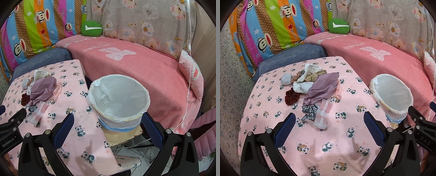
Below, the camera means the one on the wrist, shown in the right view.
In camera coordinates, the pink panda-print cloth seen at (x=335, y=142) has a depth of 19.7 cm.
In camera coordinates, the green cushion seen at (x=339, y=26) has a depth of 101.1 cm.
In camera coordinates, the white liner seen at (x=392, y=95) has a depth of 40.3 cm.
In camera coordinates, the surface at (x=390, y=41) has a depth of 70.2 cm.
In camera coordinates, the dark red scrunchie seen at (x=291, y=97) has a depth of 29.7 cm.
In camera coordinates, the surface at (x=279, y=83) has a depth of 39.3 cm.
